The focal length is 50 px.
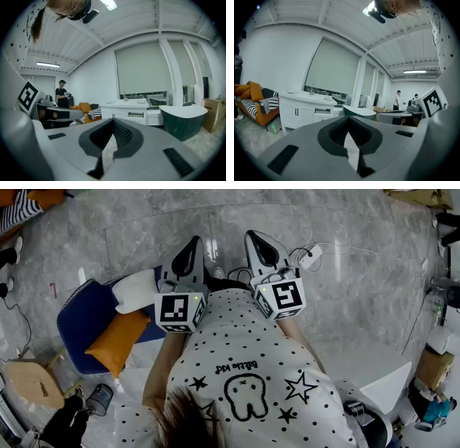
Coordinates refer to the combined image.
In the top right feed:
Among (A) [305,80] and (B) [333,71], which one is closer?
(A) [305,80]

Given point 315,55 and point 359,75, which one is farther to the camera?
point 359,75

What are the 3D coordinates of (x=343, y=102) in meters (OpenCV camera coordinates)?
(-0.199, 0.590, 2.409)

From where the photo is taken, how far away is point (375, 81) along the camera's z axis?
242.0 centimetres

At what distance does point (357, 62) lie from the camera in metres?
1.96

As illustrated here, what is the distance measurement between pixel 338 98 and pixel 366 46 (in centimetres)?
245.3

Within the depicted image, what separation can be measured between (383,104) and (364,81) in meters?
2.19

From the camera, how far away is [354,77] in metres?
1.94

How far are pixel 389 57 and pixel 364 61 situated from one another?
1.33 metres

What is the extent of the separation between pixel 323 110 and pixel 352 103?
115.5 centimetres

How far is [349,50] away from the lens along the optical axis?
67.88 inches

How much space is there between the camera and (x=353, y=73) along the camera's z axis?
1.90m

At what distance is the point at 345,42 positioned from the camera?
4.800 feet

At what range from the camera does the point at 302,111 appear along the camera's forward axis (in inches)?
27.12

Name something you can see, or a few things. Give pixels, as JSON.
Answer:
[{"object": "orange sofa", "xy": [253, 102]}, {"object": "white sink cabinet", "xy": [298, 113]}, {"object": "drawer", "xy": [322, 112]}]

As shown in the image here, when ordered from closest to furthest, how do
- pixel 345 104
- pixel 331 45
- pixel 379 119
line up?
1. pixel 379 119
2. pixel 331 45
3. pixel 345 104

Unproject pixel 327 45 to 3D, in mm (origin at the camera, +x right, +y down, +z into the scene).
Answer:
(-630, -1404, 1351)

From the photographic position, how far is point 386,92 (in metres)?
3.07
